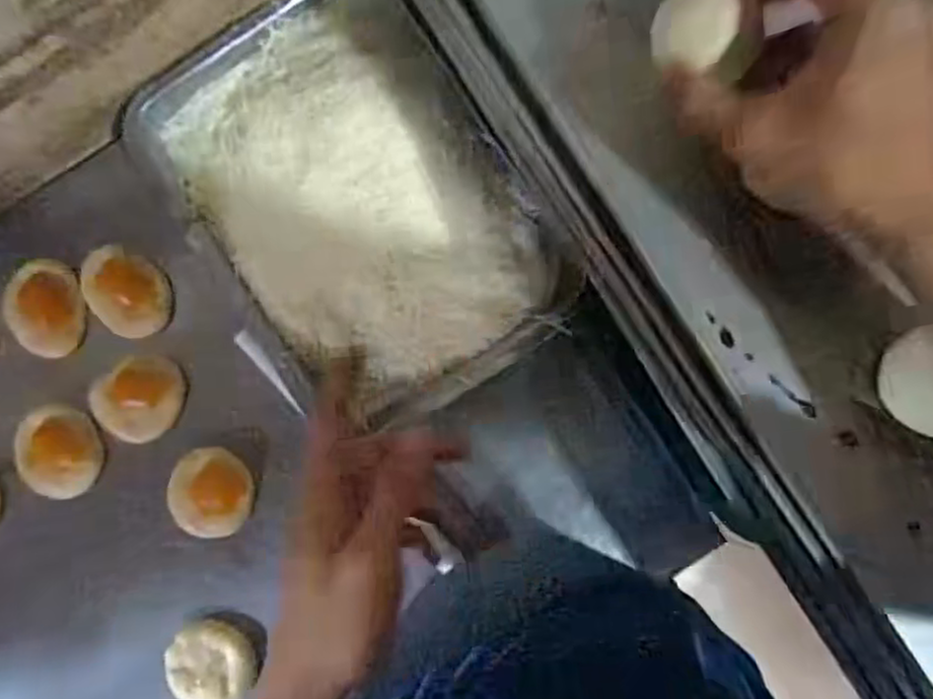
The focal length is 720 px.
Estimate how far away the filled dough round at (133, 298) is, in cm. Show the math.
Endpoints: (81, 292), (173, 292)
True size ≈ 7.7 cm
Size in pixels = 173 − 81 = 92 px
Distance = focal length × true size ÷ size in pixels = 720 × 7.7 ÷ 92 = 60.3 cm
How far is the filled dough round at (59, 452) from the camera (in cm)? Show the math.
Endpoints: (59, 405), (59, 500)
True size ≈ 7.9 cm
Size in pixels = 500 − 405 = 95 px
Distance = focal length × true size ÷ size in pixels = 720 × 7.9 ÷ 95 = 59.9 cm
